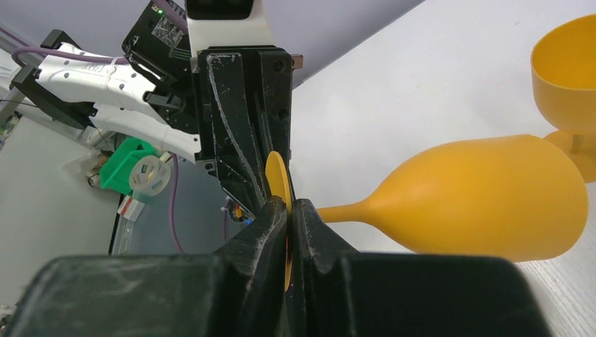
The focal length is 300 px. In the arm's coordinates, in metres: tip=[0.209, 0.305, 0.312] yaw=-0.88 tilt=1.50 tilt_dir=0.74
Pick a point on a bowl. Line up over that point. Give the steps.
Bowl: pixel (485, 203)
Where the gripper would land: (435, 306)
Gap right in the image ≈ 0.081 m
Gap up in the image ≈ 0.003 m
Image right, in the arm's axes = (cos(yaw), sin(yaw)) = (cos(-0.88), sin(-0.88)) = (0.637, -0.771)
Image up, in the arm's axes = (-sin(yaw), cos(yaw)) = (0.771, 0.637)
Move = gap right × image right + gap up × image up = 0.081 × (0.637, -0.771) + 0.003 × (0.771, 0.637) = (0.054, -0.061) m
New position = tip + move = (0.209, 0.305) + (0.054, -0.061) = (0.263, 0.244) m
Length of the move = √(0.054² + (-0.061)²) = 0.081 m
Already lined up (within 0.02 m)? 0.081 ≥ 0.02, so no
